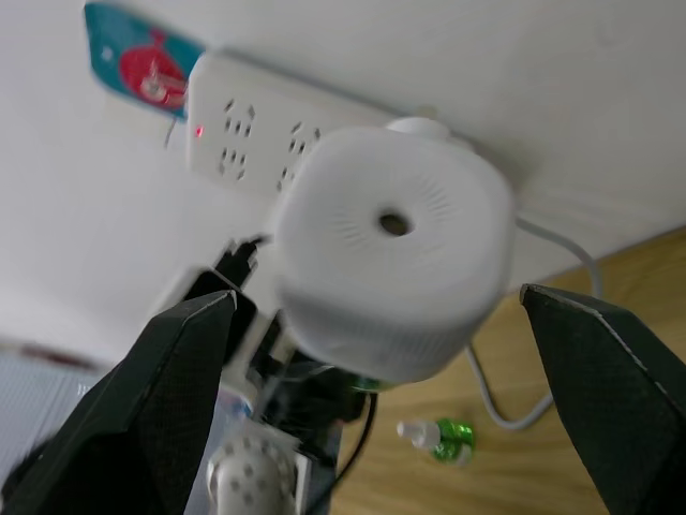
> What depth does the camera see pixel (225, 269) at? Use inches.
9.1 in
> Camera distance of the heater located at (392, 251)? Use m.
0.097 m
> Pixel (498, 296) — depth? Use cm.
9.5 cm
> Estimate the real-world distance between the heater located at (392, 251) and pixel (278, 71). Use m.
0.184 m
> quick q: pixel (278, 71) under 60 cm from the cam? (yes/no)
yes
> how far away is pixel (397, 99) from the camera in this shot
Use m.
0.249 m
